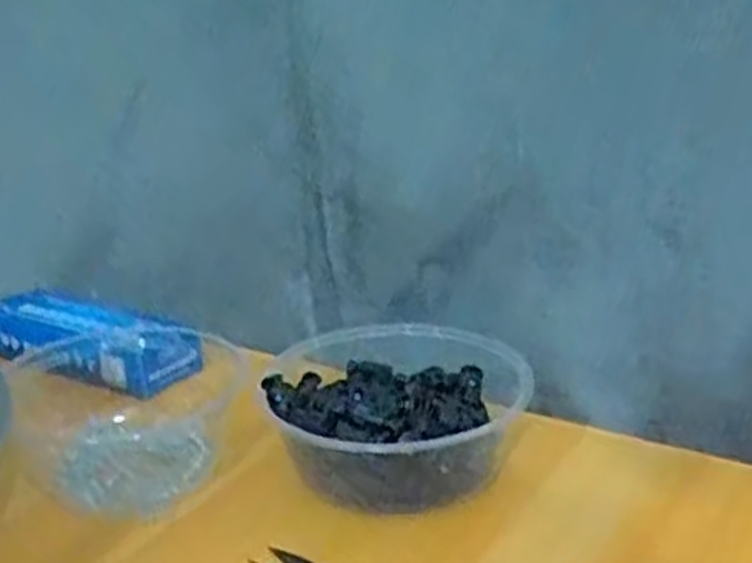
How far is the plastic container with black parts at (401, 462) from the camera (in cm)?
54.3
